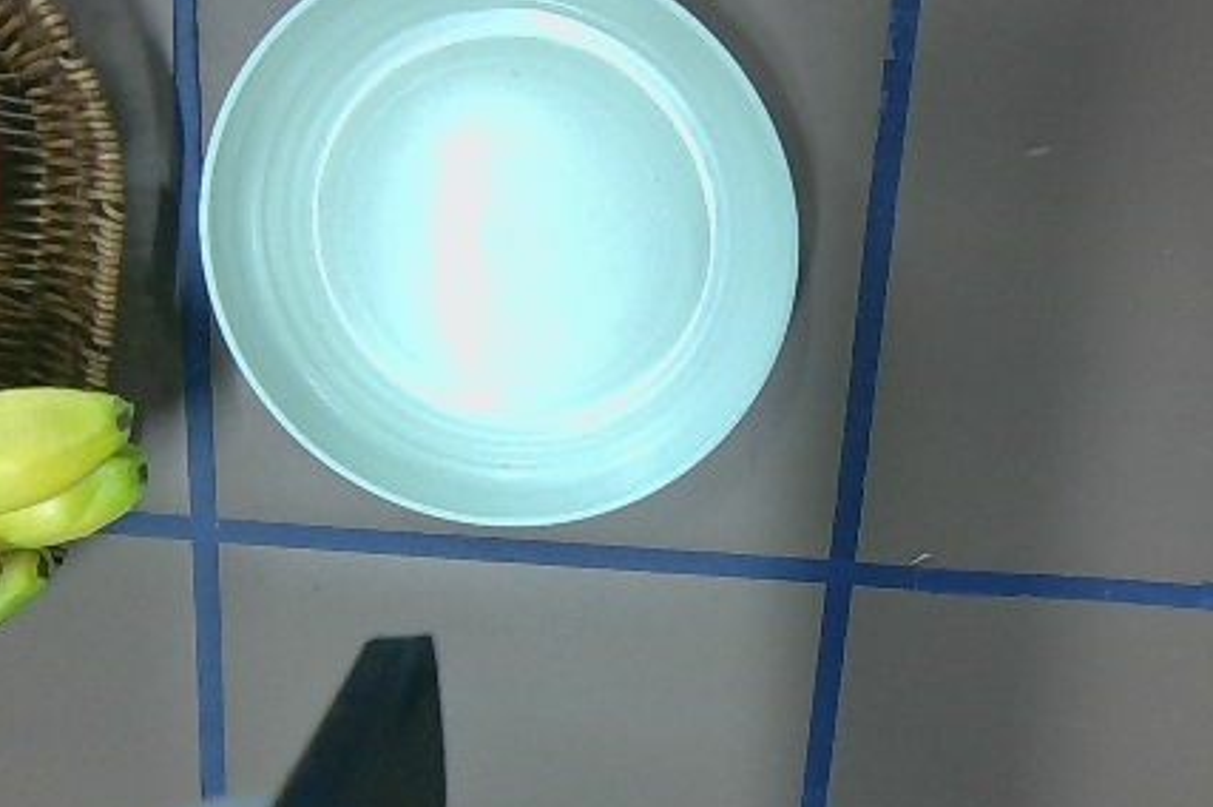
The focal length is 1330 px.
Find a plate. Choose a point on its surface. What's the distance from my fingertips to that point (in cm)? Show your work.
Where the fingertips would meet: at (837, 659), depth: about 15.9 cm
Plate: at (501, 234), depth: about 45.5 cm
Forward = object depth - fingertip depth = 45.5 - 15.9 = 29.6 cm
Right of the fingertips: about -9.4 cm
Down from the fingertips: about -7.4 cm
Distance = sqrt(forward^2 + right^2 + down^2) = sqrt(29.6^2 + (-9.4)^2 + (-7.4)^2) = 31.9 cm
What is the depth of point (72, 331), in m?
0.448
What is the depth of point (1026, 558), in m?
0.499
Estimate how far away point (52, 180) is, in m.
0.444
